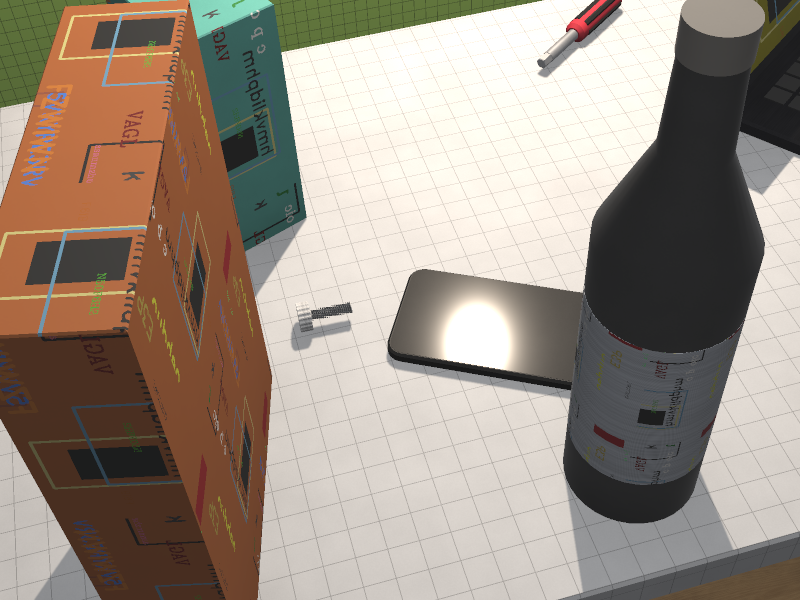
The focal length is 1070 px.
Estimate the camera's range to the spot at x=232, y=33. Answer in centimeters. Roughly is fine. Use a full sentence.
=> The distance between the lens and the spot at x=232, y=33 is 63 cm.
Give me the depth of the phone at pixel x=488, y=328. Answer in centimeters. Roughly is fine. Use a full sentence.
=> Measured from the camera, the phone at pixel x=488, y=328 is 68 cm away.
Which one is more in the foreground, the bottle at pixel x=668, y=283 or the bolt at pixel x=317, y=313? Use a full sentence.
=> In the comparison between the bottle at pixel x=668, y=283 and the bolt at pixel x=317, y=313, the closer to the camera is the bottle.
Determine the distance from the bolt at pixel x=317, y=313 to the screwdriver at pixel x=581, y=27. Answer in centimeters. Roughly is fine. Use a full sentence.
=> The real-world distance between the bolt at pixel x=317, y=313 and the screwdriver at pixel x=581, y=27 is approximately 36 cm.
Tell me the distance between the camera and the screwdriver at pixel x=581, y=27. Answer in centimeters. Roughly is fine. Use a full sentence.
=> The distance between the lens and the screwdriver at pixel x=581, y=27 is 88 cm.
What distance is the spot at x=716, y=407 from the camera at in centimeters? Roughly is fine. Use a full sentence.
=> The z-distance from the camera to the spot at x=716, y=407 is 53 cm.
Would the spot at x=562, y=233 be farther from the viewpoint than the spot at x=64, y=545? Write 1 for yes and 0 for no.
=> 1
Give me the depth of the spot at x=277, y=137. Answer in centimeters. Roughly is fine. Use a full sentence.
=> Seen from the camera, the spot at x=277, y=137 lies at a depth of 70 cm.
